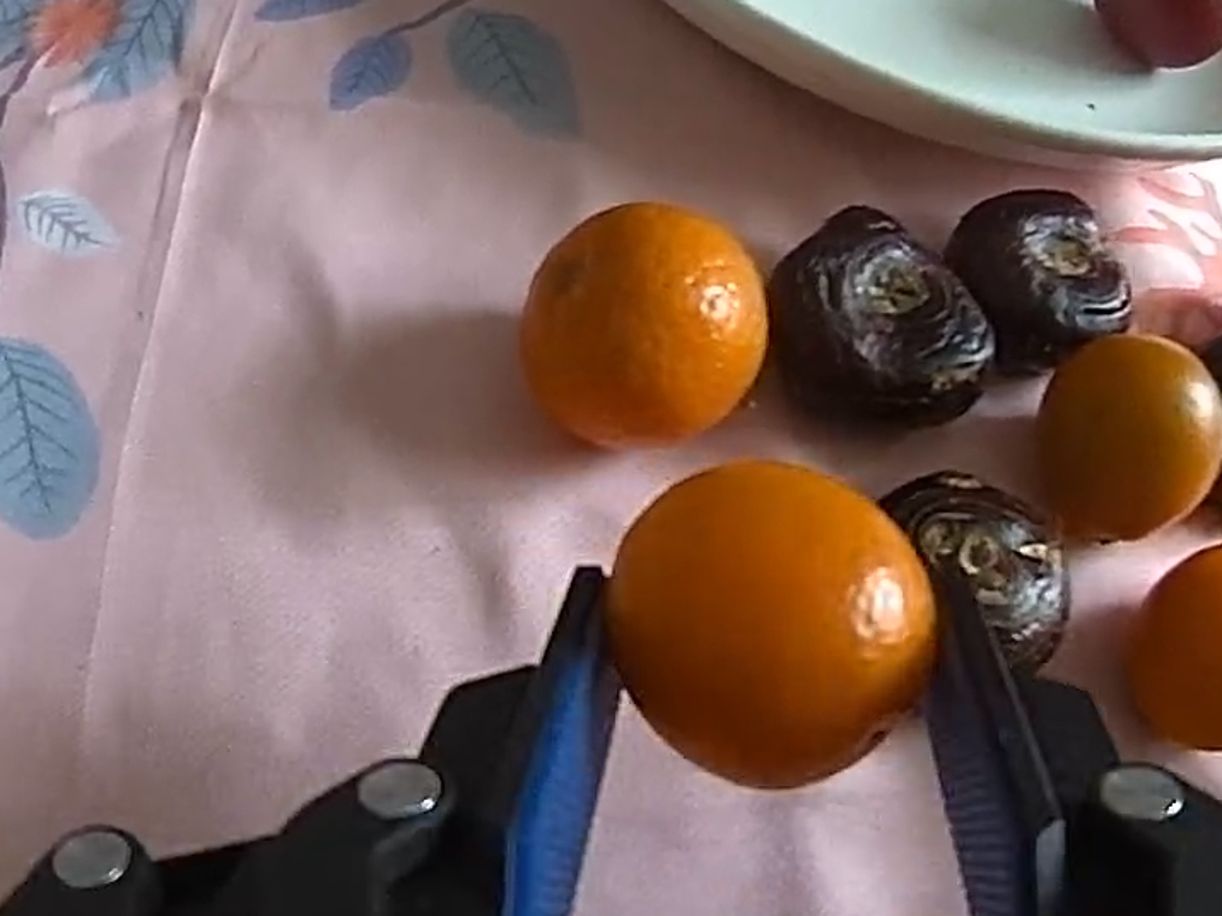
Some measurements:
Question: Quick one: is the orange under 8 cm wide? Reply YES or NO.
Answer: YES.

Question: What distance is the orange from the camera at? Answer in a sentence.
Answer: It's roughly 10.2 cm from the lens.

